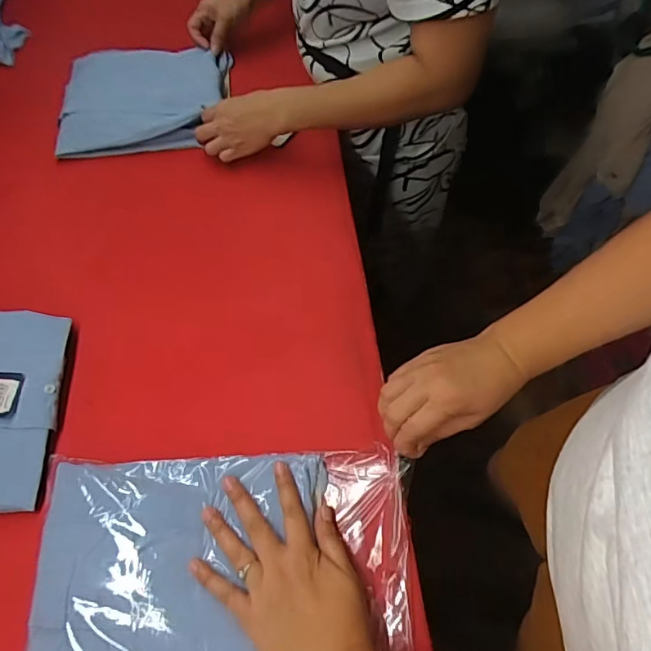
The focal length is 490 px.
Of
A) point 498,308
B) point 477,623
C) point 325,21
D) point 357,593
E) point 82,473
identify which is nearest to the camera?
point 357,593

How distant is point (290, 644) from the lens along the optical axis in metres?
0.388

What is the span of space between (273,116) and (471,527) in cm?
110.4

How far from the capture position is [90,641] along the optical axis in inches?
15.83

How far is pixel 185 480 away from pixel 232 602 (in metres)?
0.122

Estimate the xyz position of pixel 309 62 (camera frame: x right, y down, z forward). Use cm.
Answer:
(-2.5, -40.8, 76.4)

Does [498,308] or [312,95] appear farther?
[498,308]

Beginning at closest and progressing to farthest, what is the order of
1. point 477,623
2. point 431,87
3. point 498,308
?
point 431,87 < point 477,623 < point 498,308

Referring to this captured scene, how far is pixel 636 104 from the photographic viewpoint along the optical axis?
107.4 cm

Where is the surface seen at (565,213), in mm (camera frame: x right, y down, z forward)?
(610, -286, 1249)

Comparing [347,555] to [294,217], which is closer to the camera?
[347,555]

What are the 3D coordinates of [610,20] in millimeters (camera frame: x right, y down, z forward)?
(614, -657, 1060)

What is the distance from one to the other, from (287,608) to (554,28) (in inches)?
48.30

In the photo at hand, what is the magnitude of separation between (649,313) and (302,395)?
15.16 inches

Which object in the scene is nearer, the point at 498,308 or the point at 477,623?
the point at 477,623

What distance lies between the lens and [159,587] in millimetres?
425

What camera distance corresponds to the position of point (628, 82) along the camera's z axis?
1060 millimetres

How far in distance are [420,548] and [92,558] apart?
3.319ft

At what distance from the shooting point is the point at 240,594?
0.422m

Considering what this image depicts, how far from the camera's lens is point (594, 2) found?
1103 mm

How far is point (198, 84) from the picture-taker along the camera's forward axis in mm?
756

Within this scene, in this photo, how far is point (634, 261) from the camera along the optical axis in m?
0.395

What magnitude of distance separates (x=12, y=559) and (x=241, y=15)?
2.727ft
